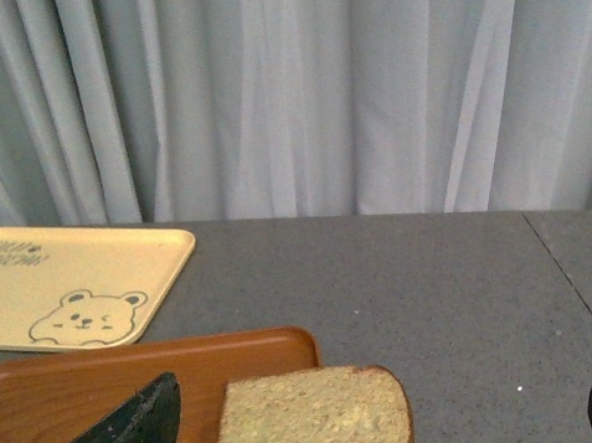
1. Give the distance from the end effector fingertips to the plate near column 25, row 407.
Approx. 42 cm.
